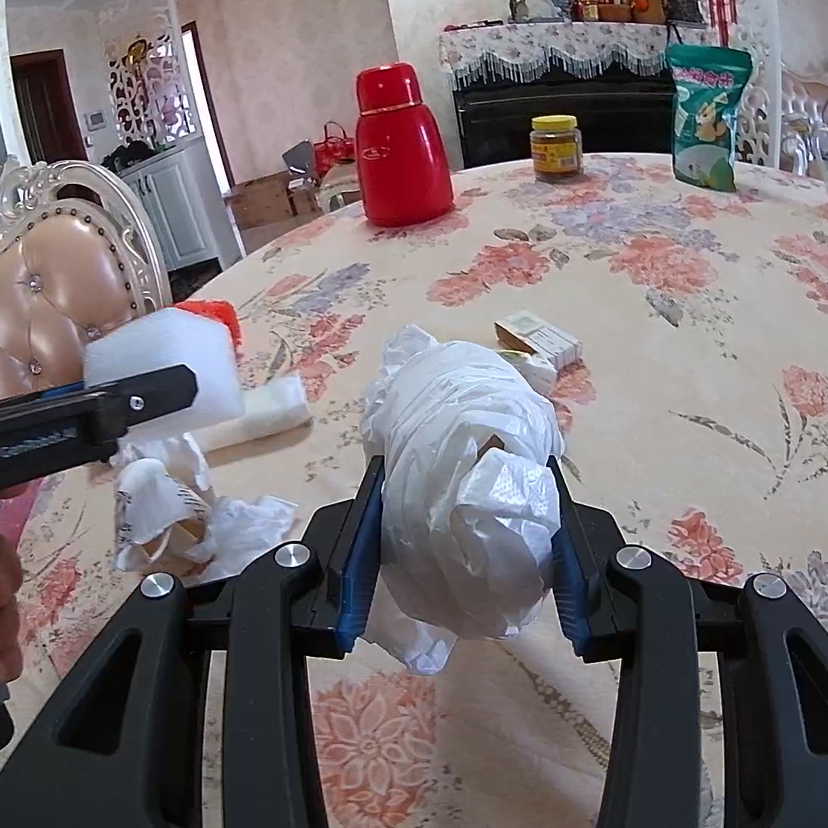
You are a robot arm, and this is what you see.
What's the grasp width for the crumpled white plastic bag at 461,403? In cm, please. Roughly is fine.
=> about 4cm
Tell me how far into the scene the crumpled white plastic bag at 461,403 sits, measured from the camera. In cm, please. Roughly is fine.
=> about 11cm
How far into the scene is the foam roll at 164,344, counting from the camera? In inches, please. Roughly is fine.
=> about 7in
